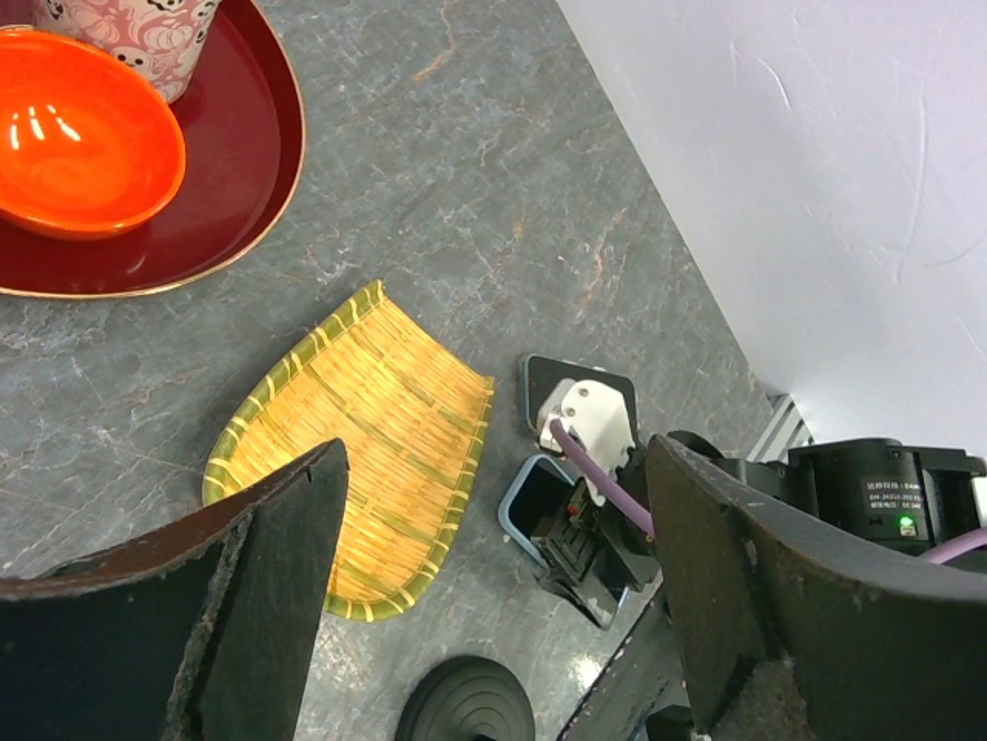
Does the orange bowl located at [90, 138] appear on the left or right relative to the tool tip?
Left.
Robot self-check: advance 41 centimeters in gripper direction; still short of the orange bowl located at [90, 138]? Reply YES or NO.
NO.
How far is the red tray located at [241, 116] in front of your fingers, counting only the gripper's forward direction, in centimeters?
~34.0 centimeters.
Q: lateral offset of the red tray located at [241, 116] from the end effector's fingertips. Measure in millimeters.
Left by 187 millimeters.
